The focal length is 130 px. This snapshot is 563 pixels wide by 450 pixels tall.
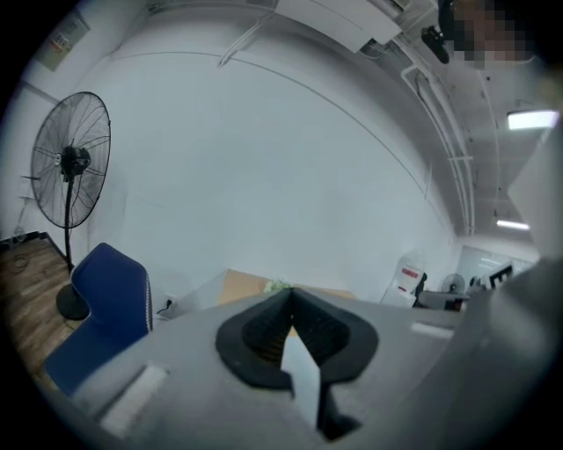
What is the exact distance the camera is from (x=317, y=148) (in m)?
0.784

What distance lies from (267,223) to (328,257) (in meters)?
0.480

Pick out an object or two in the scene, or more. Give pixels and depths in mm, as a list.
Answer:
- table [243, 286]: 646 mm

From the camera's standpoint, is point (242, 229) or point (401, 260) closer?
point (242, 229)

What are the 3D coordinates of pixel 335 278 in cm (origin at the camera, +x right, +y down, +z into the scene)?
(37.4, 40.2, 91.6)

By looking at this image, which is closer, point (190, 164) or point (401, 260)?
point (190, 164)

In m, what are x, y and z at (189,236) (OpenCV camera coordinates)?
(-0.532, 0.070, 0.643)

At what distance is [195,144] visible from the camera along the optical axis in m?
0.602

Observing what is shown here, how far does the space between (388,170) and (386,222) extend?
46.4 centimetres

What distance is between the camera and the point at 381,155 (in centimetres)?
92.5

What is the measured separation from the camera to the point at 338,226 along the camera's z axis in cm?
87.1

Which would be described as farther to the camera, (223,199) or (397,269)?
(397,269)

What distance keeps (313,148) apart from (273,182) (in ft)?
1.176

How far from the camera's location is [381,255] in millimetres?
1024

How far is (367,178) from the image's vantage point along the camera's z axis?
35.47 inches

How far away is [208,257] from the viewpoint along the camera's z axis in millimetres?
679

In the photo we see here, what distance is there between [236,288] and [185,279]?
34.9cm

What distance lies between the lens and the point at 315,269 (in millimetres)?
862
